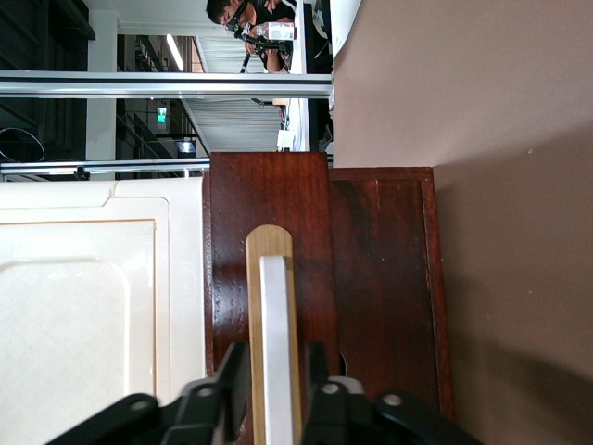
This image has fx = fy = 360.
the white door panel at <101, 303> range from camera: 12 in
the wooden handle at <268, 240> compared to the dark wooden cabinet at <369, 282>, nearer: the wooden handle
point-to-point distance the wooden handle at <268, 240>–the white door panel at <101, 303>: 7 in
